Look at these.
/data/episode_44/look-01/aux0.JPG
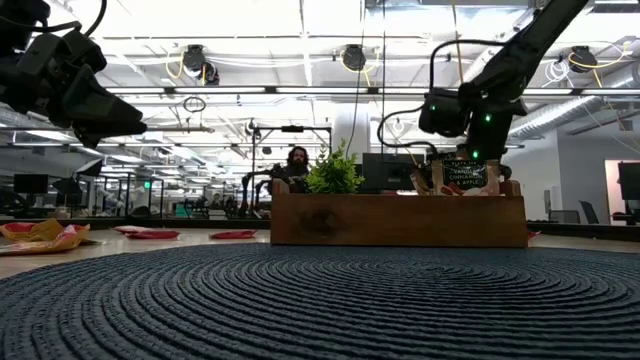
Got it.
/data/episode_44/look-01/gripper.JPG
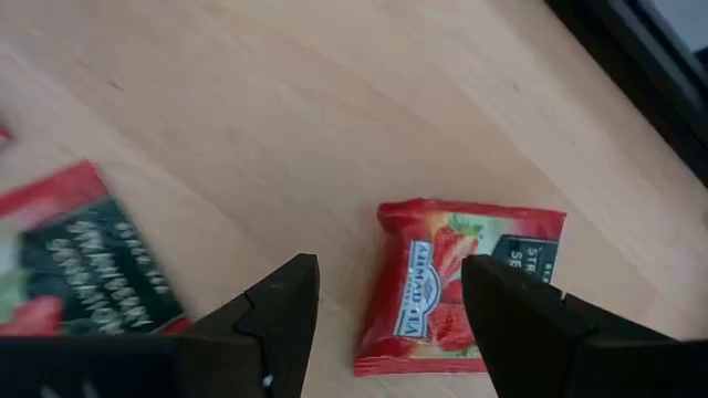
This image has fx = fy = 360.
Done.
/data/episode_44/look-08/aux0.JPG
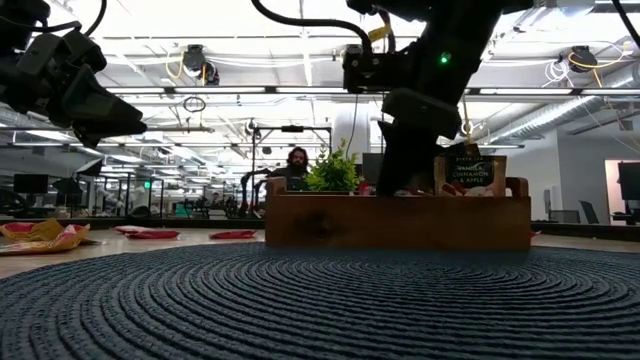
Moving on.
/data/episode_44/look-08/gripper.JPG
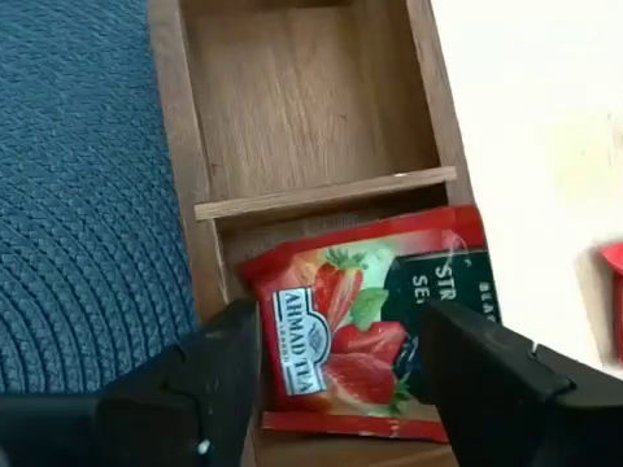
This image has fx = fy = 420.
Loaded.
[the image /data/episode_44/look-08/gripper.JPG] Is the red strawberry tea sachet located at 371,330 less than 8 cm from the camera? nope
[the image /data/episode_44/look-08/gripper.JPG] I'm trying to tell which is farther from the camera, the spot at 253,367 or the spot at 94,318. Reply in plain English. Probably the spot at 94,318.
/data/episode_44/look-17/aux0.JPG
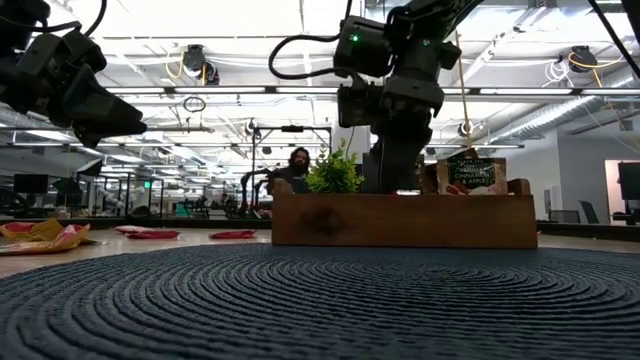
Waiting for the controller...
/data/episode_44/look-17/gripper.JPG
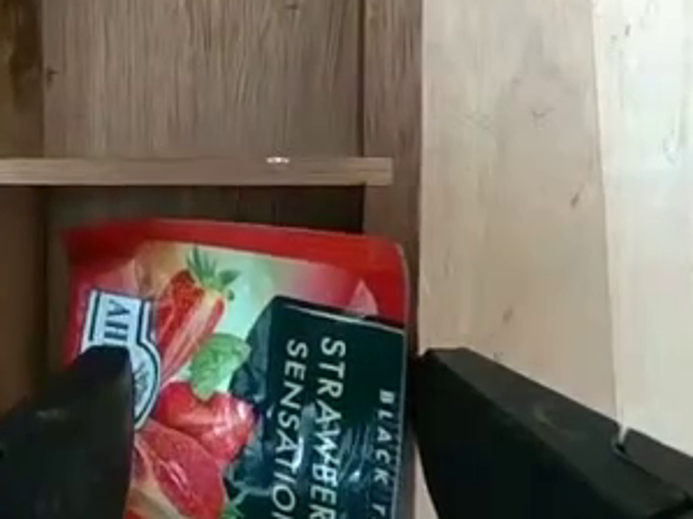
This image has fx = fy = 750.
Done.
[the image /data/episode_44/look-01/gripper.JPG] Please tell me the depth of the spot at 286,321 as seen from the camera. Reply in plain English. About 7.0 cm.
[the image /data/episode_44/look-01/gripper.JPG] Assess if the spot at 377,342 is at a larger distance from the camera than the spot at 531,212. nope
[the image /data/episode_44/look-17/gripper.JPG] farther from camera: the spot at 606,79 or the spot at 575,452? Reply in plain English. That's the spot at 606,79.
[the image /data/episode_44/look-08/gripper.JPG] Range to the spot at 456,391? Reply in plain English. Estimated at 8.4 cm.
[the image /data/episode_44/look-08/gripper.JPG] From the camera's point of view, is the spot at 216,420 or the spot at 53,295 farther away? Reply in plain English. The spot at 53,295.
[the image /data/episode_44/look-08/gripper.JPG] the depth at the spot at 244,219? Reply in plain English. 13.4 cm, roughly.
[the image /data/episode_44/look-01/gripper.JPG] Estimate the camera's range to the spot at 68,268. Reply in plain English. Close to 11.1 cm.
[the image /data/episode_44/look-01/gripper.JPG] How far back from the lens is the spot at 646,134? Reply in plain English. Roughly 19.9 cm.
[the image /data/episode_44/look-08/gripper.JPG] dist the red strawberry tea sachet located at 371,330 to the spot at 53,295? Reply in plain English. 11.3 cm
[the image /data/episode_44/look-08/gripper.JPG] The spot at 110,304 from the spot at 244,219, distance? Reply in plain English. roughly 6.2 cm
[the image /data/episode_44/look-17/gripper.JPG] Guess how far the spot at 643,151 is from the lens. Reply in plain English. It's 16.4 cm away.
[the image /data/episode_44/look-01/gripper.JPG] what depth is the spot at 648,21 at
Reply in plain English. It's 18.1 cm away.
